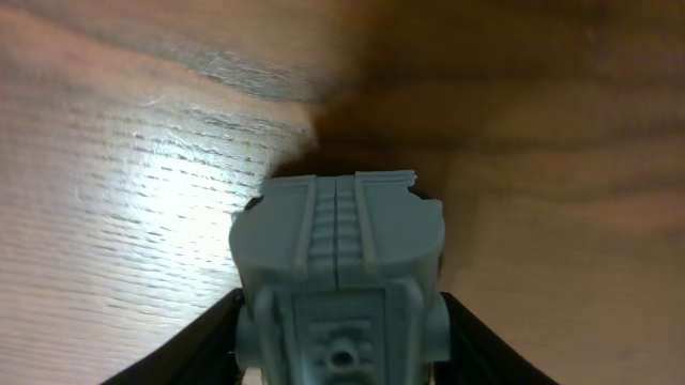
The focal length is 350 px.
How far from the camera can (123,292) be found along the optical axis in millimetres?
150

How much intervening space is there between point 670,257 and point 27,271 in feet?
0.906

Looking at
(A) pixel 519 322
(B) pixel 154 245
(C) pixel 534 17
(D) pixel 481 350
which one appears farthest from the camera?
(A) pixel 519 322

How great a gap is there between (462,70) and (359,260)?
0.262 ft

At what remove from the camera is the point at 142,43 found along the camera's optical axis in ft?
0.359

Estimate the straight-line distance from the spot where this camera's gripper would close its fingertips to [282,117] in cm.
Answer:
6.9

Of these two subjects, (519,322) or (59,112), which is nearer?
(59,112)

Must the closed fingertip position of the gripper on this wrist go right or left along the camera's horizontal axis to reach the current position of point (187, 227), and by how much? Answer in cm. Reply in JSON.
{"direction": "left", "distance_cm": 6.0}

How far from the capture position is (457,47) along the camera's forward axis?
0.372 ft

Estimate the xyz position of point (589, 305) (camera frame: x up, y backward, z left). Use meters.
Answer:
(-0.054, -0.162, -0.118)

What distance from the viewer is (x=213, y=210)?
0.442ft

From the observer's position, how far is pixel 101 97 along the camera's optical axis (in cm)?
11.6

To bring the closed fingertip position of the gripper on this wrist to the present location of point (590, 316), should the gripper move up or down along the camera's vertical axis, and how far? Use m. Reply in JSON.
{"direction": "down", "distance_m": 0.025}

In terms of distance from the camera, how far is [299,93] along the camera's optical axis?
0.118m

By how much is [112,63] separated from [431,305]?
0.121 m

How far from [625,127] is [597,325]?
100 millimetres

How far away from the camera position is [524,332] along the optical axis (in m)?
0.167

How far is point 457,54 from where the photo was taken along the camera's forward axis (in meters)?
0.114

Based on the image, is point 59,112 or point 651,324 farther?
point 651,324

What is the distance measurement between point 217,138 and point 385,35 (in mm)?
67

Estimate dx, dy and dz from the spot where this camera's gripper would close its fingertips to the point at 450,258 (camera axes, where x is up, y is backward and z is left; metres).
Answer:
(0.006, -0.053, -0.047)

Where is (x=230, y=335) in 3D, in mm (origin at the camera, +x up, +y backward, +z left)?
(-32, -76, 24)

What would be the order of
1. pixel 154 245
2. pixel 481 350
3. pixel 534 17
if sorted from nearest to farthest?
pixel 481 350
pixel 534 17
pixel 154 245

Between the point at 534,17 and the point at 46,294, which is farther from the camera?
the point at 46,294

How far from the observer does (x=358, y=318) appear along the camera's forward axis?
7.4cm

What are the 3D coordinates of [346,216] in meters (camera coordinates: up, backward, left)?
(-0.007, -0.089, -0.002)

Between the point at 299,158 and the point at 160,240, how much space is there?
0.219 ft
